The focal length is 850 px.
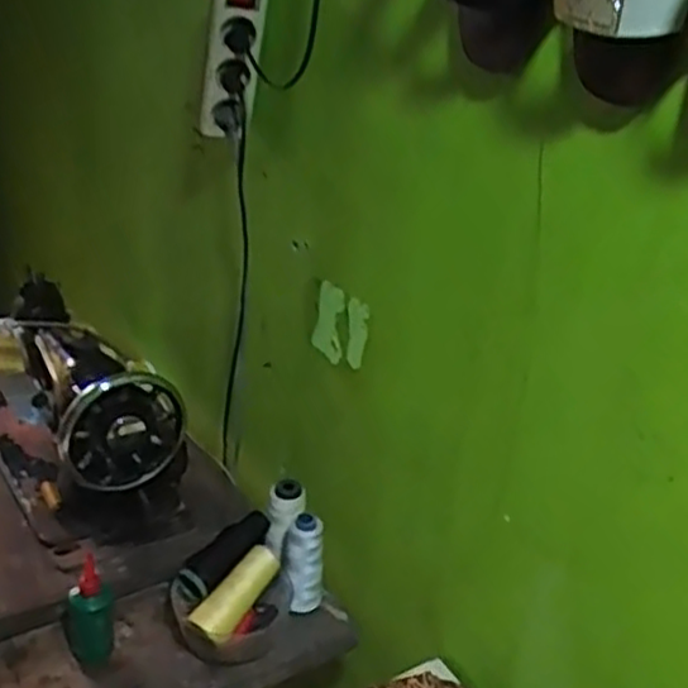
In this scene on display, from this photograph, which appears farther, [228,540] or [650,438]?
[228,540]

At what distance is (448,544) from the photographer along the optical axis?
843 millimetres

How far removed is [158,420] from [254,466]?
23.2 cm

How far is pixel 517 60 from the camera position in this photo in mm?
619

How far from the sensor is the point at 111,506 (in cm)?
100.8

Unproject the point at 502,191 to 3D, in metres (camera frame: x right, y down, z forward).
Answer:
(0.121, -0.117, 0.665)

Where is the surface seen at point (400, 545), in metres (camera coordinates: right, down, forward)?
(0.060, 0.216, 0.911)

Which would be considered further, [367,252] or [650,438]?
[367,252]

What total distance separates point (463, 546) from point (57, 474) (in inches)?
20.38

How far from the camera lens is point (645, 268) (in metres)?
0.58

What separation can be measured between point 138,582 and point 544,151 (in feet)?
2.07

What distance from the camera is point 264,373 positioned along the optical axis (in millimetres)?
1084

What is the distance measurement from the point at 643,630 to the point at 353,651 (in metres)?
0.36

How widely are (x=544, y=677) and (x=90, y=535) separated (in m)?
0.54

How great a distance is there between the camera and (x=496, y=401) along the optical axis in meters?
0.74

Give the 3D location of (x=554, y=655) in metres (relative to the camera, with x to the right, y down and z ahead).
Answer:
(0.179, 0.266, 0.729)

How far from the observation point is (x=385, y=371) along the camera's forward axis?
896 millimetres

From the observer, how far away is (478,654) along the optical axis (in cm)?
82.1

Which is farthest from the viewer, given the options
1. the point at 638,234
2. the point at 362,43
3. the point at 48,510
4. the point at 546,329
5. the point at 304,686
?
the point at 48,510

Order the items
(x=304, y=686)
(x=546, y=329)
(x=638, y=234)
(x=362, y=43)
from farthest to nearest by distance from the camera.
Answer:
(x=304, y=686), (x=362, y=43), (x=546, y=329), (x=638, y=234)

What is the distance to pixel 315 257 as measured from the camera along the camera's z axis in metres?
0.91

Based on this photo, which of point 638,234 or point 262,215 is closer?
point 638,234

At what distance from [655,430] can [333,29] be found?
416mm
